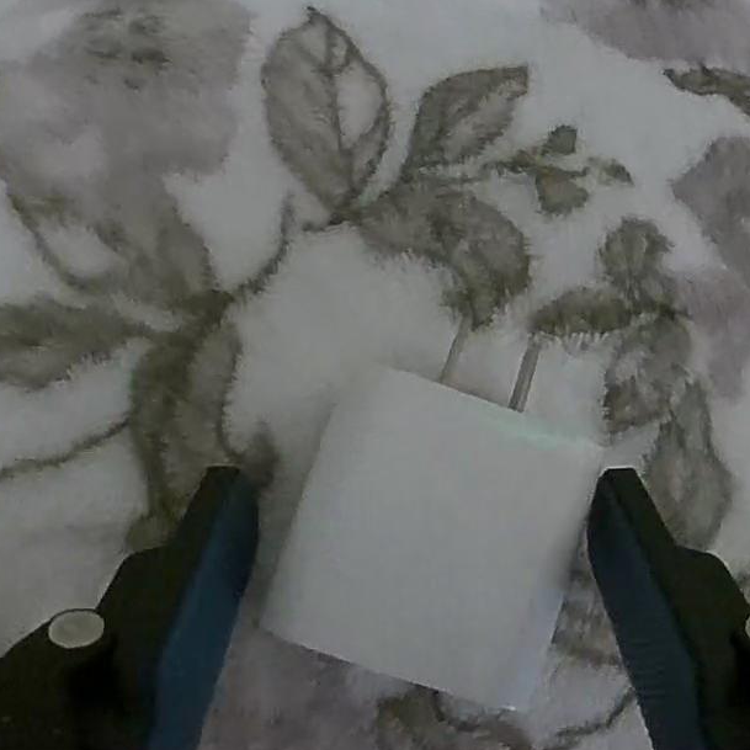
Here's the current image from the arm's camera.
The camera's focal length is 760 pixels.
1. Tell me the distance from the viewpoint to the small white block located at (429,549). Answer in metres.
approximately 0.102 m
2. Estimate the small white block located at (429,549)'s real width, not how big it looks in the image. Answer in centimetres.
approximately 4.1 cm
